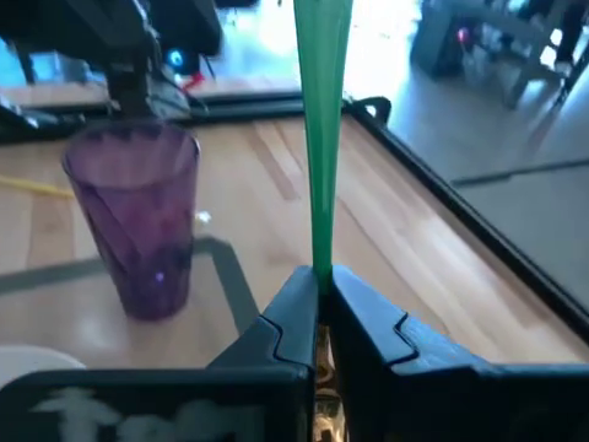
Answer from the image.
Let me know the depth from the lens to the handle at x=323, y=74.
3.6 in.
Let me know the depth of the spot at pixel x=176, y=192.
10.4 in.
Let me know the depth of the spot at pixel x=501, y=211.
77.5 in.
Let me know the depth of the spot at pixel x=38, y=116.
20.7 in.
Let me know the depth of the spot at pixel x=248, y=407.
1.3 in.
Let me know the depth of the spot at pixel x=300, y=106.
26.5 in.
